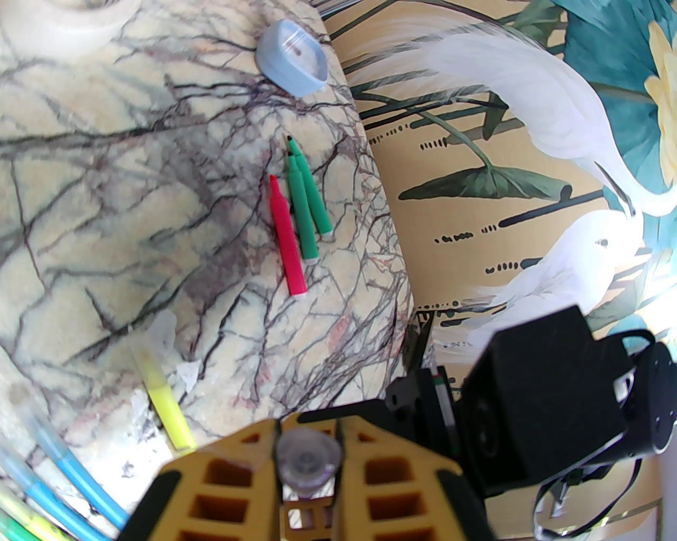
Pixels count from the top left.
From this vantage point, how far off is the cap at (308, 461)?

Roughly 2.6 in.

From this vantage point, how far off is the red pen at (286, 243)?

Roughly 13.0 in.

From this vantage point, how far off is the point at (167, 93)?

Roughly 9.6 in.

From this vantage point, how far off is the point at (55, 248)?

Roughly 6.3 in.

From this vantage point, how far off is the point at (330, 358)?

Roughly 15.2 in.

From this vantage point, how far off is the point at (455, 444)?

Roughly 4.7 in.

